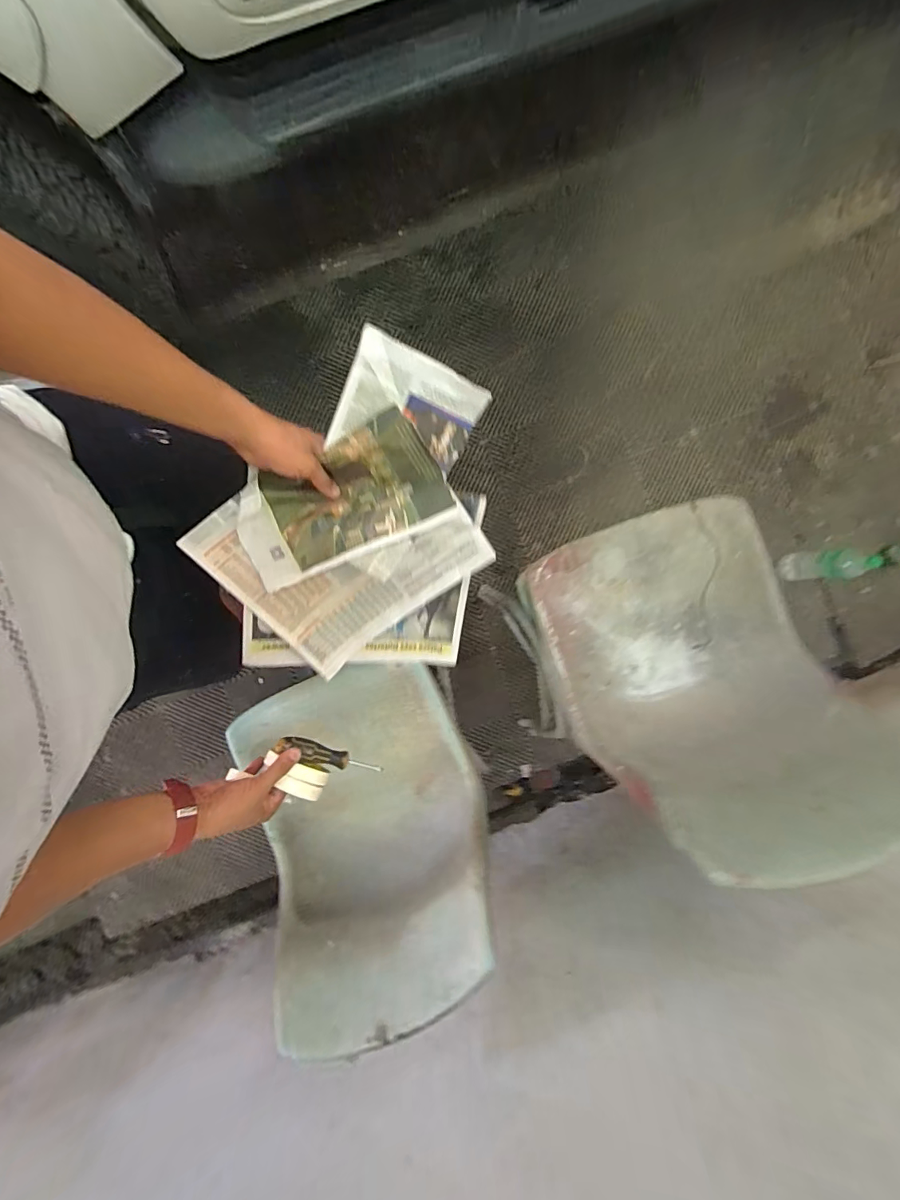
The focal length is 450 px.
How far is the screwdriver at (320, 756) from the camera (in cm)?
63.6
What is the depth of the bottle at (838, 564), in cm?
129.1
